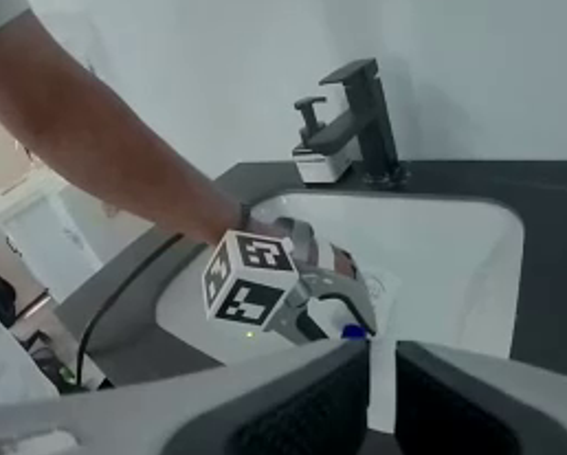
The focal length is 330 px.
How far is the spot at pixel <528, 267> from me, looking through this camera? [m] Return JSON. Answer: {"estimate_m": 0.261}
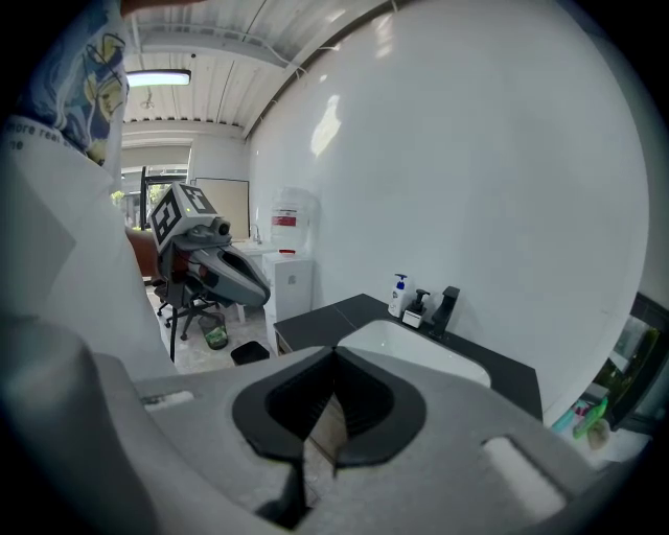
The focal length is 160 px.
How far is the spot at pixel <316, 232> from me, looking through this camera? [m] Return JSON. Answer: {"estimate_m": 1.003}
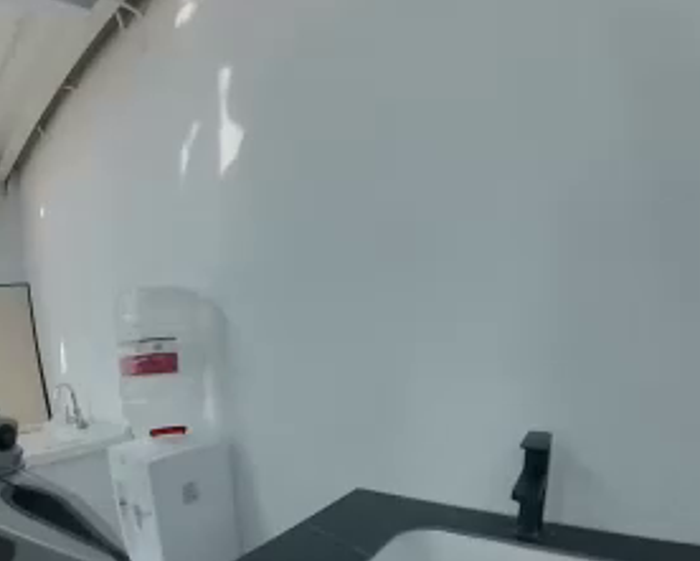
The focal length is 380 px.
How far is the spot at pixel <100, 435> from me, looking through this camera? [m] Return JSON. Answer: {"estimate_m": 1.327}
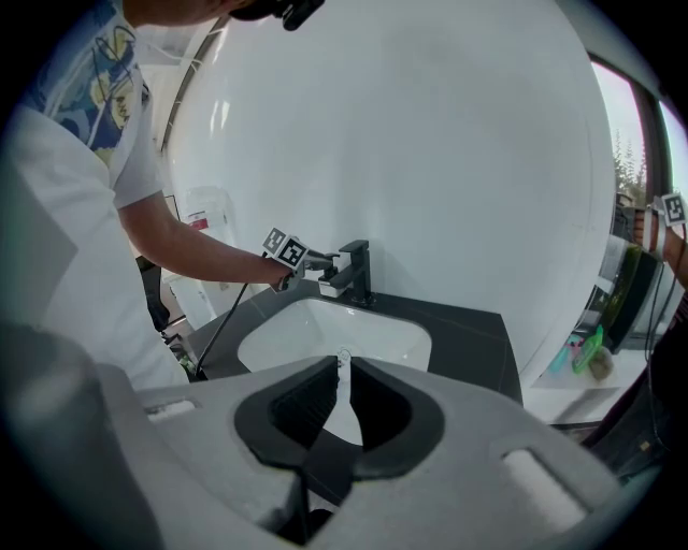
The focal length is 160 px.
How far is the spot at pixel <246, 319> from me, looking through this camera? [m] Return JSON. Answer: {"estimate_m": 0.450}
